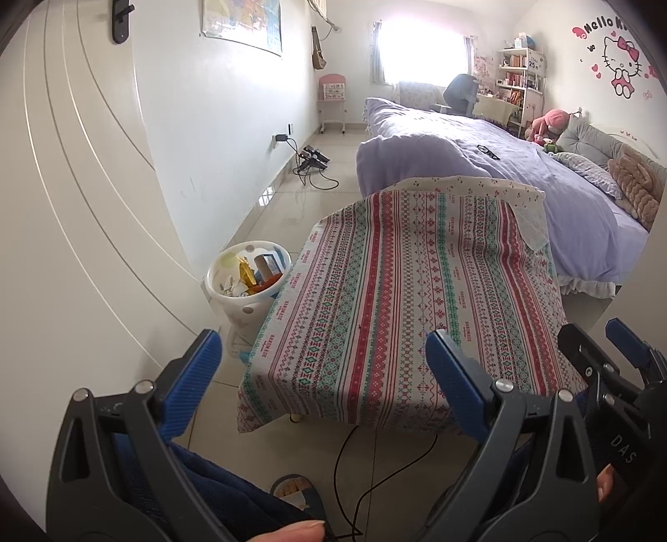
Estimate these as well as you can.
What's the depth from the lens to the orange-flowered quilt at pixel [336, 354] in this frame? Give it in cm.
No orange-flowered quilt visible
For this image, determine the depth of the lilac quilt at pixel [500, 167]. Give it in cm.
51.1 cm
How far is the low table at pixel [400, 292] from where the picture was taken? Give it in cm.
41.9 cm
